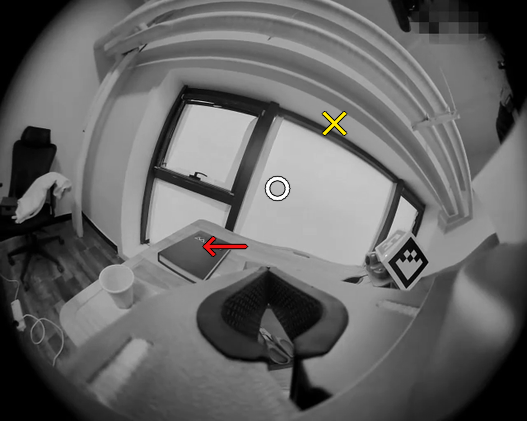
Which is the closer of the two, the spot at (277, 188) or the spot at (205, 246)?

The spot at (205, 246).

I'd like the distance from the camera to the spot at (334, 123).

82.8 centimetres.

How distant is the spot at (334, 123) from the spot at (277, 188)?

73.9 centimetres.

